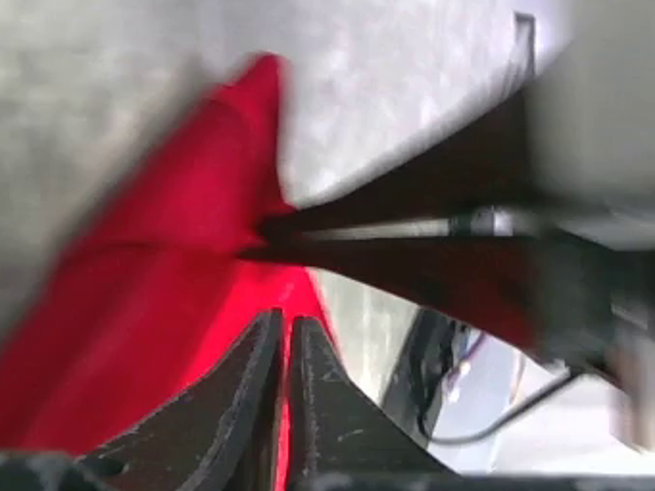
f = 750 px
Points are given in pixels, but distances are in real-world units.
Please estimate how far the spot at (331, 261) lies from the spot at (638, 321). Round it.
Roughly 8 centimeters in a straight line.

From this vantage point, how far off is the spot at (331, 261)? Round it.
Around 19 centimeters.

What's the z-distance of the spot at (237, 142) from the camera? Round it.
Roughly 20 centimeters from the viewpoint.

